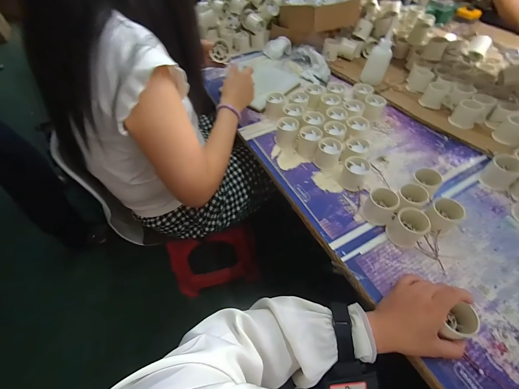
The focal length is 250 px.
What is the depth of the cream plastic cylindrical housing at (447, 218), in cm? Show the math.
Opposite edges: (424, 212), (465, 212)
Actual size: about 7.6 cm
Size in pixels = 465 - 424 = 41 px
Distance = focal length * actual size / size in pixels = 250 * 7.6 / 41 = 46.3 cm
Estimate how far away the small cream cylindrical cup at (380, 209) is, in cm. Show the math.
Opposite edges: (391, 190), (369, 223)
Actual size: about 7.6 cm
Size in pixels = sqrt((391 - 369)^2 + (223 - 190)^2) = 40 px
Distance = focal length * actual size / size in pixels = 250 * 7.6 / 40 = 47.5 cm
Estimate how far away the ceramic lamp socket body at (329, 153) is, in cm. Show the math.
Opposite edges: (327, 137), (327, 169)
Actual size: about 7.4 cm
Size in pixels = 169 - 137 = 32 px
Distance = focal length * actual size / size in pixels = 250 * 7.4 / 32 = 57.8 cm
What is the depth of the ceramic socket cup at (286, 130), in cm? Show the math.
Opposite edges: (286, 116), (286, 148)
Actual size: about 7.8 cm
Size in pixels = 148 - 116 = 32 px
Distance = focal length * actual size / size in pixels = 250 * 7.8 / 32 = 60.9 cm
